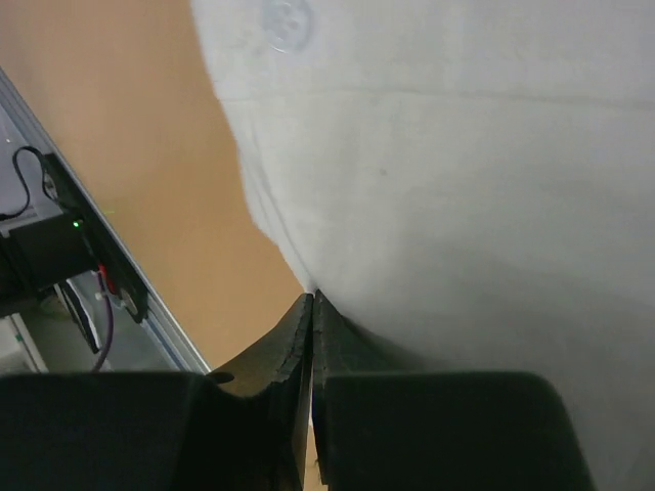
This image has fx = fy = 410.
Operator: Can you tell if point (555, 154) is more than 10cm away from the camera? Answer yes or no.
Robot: no
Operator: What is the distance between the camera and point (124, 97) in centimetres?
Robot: 23cm
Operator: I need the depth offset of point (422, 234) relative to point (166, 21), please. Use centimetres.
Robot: -6cm
